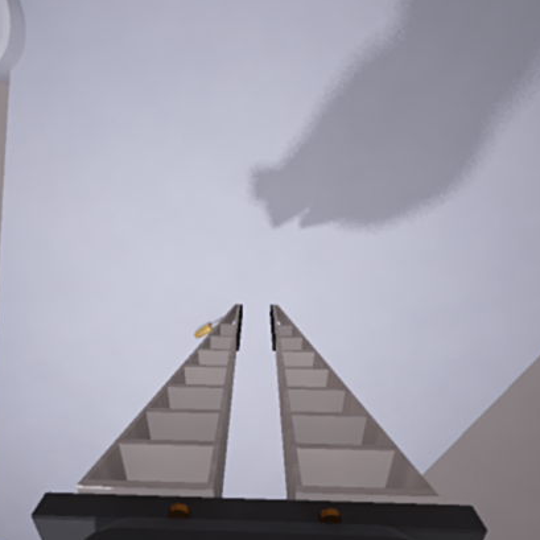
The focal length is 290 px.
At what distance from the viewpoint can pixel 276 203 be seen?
300 millimetres

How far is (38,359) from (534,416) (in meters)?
2.071

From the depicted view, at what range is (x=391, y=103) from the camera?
10.75 inches

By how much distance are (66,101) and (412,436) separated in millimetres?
565

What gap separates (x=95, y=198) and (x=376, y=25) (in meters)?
0.293

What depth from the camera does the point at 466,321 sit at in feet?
1.161

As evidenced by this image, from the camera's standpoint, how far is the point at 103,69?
0.254m

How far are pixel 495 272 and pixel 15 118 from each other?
0.503m

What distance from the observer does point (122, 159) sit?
0.916 ft

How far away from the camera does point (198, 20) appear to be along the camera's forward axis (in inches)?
9.67

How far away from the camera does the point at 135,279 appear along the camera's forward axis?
1.061 feet

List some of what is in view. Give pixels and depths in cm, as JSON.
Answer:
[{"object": "plug", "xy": [205, 329], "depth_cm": 33.7}]

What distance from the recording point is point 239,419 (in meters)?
0.402

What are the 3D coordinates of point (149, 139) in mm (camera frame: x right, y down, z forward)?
(-114, -122, 274)

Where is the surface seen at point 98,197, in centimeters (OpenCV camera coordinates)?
(-17.6, -7.3, 29.1)
